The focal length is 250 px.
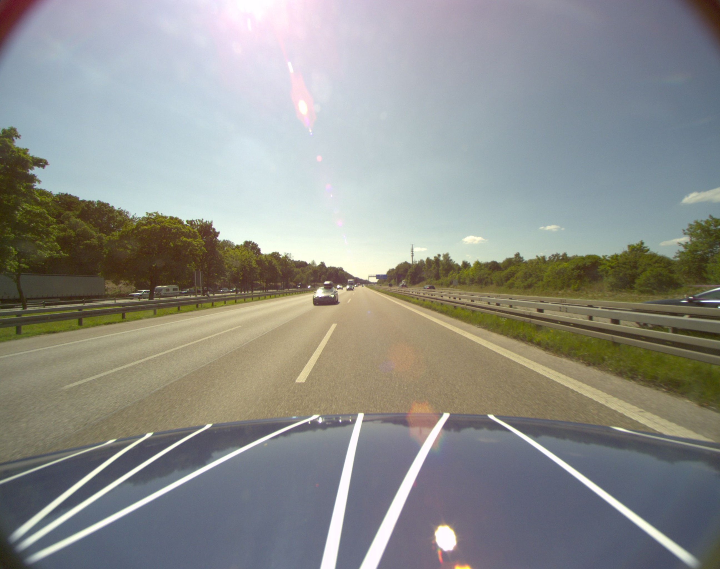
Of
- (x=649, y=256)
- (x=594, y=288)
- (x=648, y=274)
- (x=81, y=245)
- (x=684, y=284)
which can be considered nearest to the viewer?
(x=684, y=284)

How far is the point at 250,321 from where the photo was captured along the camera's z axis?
12236mm

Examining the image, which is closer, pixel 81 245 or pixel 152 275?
pixel 152 275

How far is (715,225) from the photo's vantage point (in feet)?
80.2

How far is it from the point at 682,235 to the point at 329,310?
37.8 metres

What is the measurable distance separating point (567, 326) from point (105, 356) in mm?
13545

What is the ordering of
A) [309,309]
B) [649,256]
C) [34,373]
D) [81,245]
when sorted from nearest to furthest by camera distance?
[34,373], [309,309], [649,256], [81,245]

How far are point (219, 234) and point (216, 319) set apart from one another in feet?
105

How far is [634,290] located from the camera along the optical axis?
95.4ft

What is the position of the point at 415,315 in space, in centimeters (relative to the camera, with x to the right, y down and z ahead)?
(272, 141, 1274)

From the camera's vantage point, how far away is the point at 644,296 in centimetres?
2785

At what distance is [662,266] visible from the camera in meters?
28.5

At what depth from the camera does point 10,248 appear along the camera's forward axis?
1484cm

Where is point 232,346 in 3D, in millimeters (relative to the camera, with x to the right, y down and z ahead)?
(-3620, 1674, 7112)

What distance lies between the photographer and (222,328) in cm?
1052

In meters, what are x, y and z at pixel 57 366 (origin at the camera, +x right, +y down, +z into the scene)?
(-6.88, 1.79, 5.72)

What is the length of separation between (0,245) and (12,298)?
24.6 metres

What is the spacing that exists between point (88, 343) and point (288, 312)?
878 cm

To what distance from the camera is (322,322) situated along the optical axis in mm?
11324

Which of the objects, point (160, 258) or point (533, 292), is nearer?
point (160, 258)

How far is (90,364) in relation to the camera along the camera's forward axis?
579cm

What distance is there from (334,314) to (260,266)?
162ft

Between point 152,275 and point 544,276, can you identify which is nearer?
point 152,275
